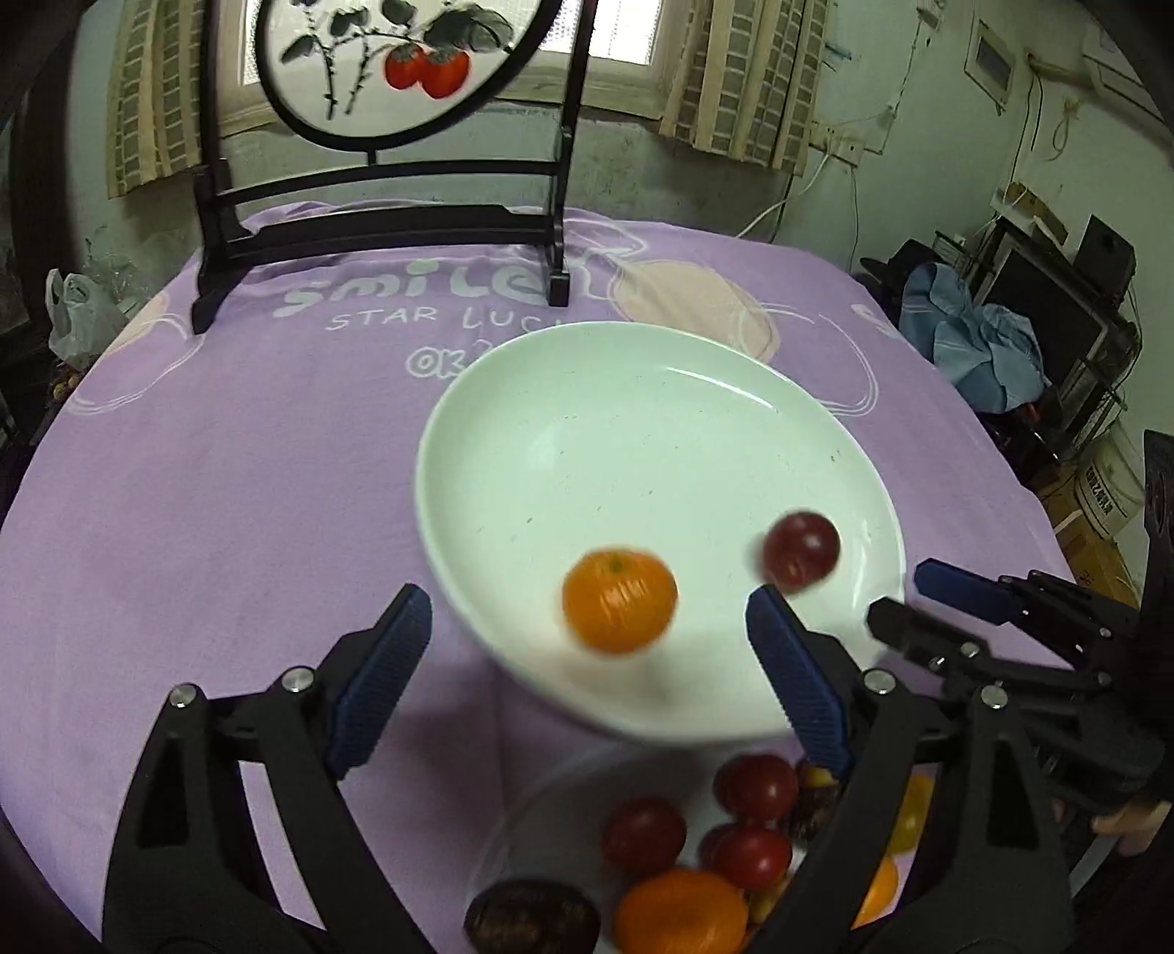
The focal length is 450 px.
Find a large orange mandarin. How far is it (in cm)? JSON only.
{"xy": [617, 594], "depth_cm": 15.5}
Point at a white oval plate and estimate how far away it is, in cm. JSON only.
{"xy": [577, 439], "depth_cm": 25.0}
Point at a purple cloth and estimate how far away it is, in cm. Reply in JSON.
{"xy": [210, 514], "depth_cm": 17.5}
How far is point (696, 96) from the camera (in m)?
0.630
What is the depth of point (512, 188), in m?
0.864
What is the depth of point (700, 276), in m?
0.402
